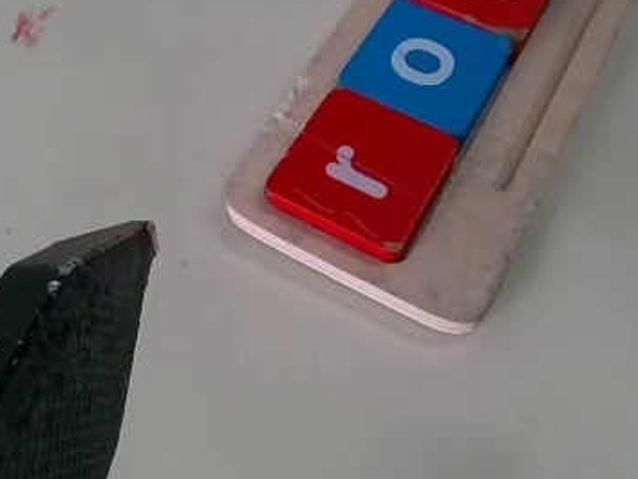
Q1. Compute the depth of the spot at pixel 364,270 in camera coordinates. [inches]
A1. 5.9 inches

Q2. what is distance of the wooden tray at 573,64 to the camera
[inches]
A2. 6.9 inches

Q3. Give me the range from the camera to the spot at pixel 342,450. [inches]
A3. 5.4 inches

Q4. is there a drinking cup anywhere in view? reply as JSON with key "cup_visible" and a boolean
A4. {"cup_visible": false}

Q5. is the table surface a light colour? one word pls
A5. Yes

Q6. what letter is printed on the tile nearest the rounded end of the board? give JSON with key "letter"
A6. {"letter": "r"}

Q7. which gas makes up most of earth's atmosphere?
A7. Nitrogen

